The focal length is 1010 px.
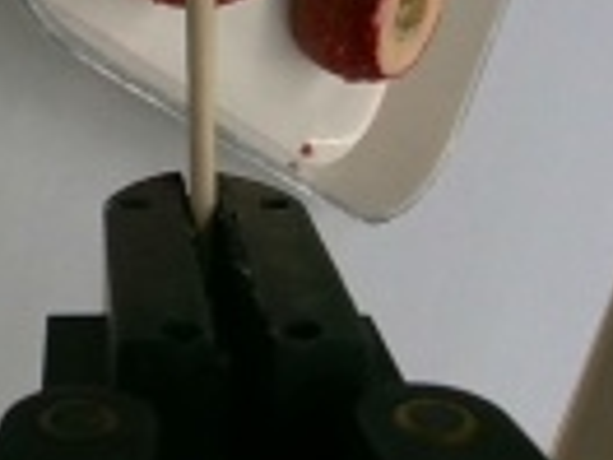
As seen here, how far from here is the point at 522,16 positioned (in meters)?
0.296

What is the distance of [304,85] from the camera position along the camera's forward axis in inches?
8.15

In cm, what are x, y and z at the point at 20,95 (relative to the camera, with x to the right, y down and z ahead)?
(-4.3, -2.0, 14.7)

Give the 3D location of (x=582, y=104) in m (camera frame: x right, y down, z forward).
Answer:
(0.089, -0.042, 0.358)

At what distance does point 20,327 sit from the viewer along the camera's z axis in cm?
16.1

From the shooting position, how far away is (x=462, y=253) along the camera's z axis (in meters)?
0.309

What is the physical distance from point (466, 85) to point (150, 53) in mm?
91

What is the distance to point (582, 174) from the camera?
38.0 cm

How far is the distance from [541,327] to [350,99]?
0.633ft

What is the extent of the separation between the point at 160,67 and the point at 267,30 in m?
0.031

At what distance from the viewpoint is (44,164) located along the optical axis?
15.5cm

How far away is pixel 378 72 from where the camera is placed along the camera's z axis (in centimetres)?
19.2

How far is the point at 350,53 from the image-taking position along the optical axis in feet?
0.621

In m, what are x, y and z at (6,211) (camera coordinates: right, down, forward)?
(-0.046, -0.003, 0.151)

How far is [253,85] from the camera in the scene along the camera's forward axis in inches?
7.58
